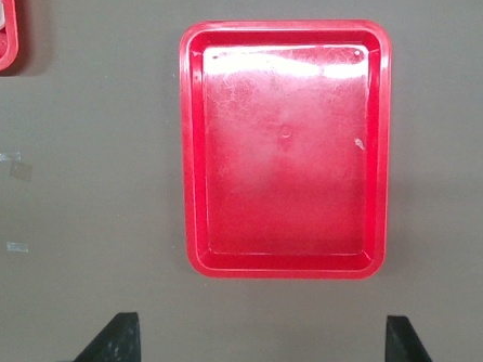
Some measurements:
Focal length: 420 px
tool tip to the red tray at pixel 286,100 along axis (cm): 40.5
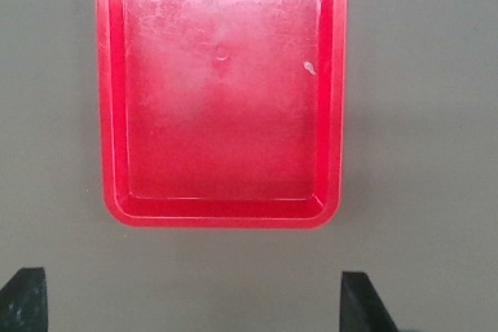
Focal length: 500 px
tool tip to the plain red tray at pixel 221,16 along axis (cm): 40.6
